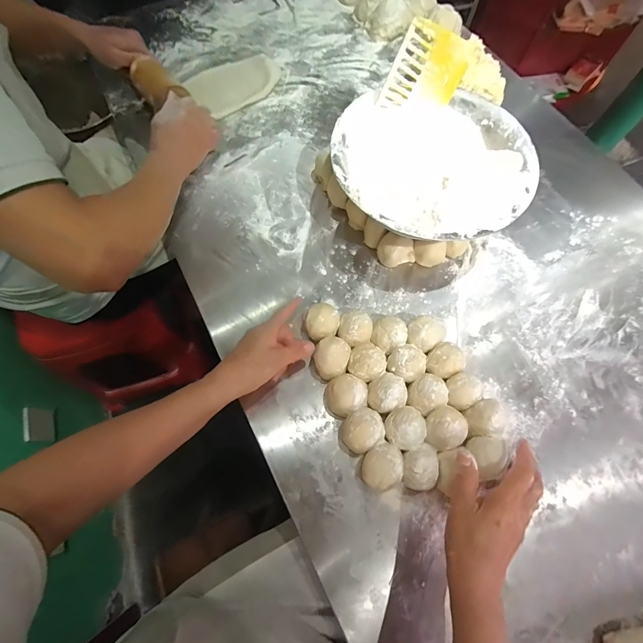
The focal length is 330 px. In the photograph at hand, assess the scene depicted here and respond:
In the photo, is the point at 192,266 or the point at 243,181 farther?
the point at 243,181

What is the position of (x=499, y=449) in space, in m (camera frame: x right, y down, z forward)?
(0.209, 0.149, 0.388)

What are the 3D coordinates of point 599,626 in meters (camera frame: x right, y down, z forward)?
(0.317, 0.348, 0.378)

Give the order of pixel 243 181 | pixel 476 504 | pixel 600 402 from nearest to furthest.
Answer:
1. pixel 476 504
2. pixel 600 402
3. pixel 243 181

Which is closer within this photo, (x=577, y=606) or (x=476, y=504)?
(x=476, y=504)

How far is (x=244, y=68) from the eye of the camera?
697mm

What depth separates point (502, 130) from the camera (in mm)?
493

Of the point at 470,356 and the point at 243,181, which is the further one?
the point at 243,181

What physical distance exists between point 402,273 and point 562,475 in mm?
352

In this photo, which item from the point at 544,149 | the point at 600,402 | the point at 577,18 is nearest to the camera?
the point at 600,402

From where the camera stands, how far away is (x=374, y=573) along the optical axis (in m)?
0.391

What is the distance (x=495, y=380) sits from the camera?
0.477 meters

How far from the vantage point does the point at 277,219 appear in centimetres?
57.1

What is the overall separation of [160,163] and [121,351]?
720 millimetres

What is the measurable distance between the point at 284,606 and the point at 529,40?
211.6 centimetres

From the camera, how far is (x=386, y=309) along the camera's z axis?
513 mm

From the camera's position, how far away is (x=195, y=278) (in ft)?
1.743

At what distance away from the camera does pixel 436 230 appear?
417 mm

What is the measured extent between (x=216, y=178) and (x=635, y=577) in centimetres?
83.0

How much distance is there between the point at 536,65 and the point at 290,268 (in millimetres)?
1893

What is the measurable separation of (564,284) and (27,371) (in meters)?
1.258

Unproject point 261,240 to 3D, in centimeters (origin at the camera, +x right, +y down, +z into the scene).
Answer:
(-10.1, -13.7, 55.6)

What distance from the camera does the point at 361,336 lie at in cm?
44.7
